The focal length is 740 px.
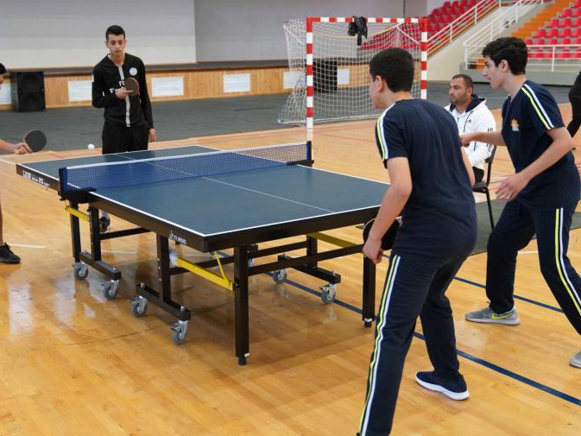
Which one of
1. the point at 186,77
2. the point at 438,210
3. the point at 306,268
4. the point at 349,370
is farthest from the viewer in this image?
the point at 186,77

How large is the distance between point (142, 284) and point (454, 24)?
75.7 feet

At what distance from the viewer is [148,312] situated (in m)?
4.76

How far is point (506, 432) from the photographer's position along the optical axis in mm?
3249

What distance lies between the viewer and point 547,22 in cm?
2371

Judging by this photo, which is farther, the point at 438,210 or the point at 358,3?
the point at 358,3

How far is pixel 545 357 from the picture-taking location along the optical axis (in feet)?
13.3

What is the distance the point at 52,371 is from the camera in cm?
386

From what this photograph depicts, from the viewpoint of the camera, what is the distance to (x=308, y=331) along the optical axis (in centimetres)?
446

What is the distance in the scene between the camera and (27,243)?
6344 millimetres

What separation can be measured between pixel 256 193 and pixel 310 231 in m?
0.76

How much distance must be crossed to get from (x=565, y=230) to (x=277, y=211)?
1494 mm

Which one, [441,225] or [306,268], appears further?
[306,268]

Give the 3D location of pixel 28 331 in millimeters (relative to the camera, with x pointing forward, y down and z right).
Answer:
(4405, 678, -1574)

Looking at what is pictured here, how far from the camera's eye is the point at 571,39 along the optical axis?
22.1m

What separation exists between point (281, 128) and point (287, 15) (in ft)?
38.1

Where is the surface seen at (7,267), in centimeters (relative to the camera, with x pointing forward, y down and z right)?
(569, 38, -219)

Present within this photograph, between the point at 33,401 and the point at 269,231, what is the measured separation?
141 cm

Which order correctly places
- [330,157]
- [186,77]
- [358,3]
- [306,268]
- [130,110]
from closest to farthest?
[306,268]
[130,110]
[330,157]
[186,77]
[358,3]

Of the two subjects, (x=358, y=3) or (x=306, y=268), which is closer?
(x=306, y=268)

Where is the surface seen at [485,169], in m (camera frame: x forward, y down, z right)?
(9.58, -0.62, 2.51)

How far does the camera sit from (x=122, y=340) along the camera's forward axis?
429 cm

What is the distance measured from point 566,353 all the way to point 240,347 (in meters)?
1.80
